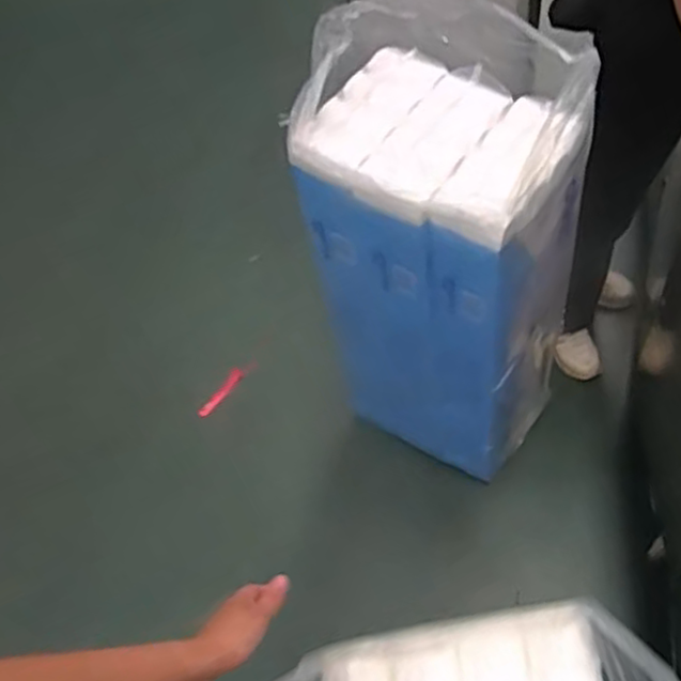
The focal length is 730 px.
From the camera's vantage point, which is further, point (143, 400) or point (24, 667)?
point (143, 400)

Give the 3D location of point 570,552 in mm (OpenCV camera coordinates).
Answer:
(511, 466, 1516)

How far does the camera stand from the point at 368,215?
1231mm

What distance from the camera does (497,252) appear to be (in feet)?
3.682

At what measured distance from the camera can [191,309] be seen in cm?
212.1

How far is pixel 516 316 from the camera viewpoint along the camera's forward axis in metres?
1.288

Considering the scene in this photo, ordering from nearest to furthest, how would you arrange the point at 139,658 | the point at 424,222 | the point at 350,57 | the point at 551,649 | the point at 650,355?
the point at 139,658
the point at 551,649
the point at 424,222
the point at 350,57
the point at 650,355

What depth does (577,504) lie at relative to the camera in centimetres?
157.8

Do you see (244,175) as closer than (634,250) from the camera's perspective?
No

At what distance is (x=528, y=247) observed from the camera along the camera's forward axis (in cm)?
119.3

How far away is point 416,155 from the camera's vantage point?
1.203m

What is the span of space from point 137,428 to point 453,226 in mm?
1119

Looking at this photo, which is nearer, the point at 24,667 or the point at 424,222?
the point at 24,667

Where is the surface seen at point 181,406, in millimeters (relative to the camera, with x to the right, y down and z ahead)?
(-375, 181, 1925)

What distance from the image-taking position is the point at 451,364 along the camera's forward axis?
1398 millimetres

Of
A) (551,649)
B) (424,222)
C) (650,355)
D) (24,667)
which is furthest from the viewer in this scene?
(650,355)

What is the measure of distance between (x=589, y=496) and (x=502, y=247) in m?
0.740

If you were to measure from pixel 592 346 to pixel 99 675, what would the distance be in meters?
1.423

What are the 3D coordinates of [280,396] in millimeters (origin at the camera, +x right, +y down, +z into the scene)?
(-131, 147, 1849)

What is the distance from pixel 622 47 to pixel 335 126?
505mm

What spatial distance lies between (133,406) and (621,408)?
47.77 inches

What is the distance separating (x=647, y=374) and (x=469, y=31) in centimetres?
83.6

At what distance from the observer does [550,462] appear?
1.666m
